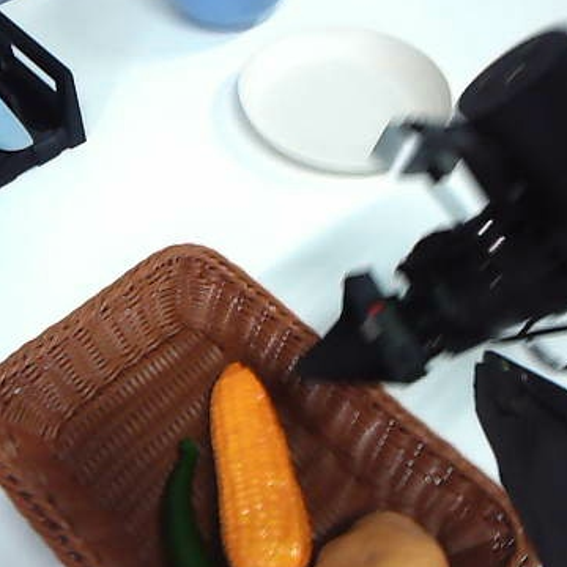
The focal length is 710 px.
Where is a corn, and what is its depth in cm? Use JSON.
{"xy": [262, 507], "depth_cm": 40.3}
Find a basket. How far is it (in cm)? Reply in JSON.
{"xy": [96, 399], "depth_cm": 49.5}
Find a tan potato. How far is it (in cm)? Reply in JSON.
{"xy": [385, 564], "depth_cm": 37.5}
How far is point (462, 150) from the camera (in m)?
0.32
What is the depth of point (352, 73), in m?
0.73
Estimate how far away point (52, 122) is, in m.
0.65
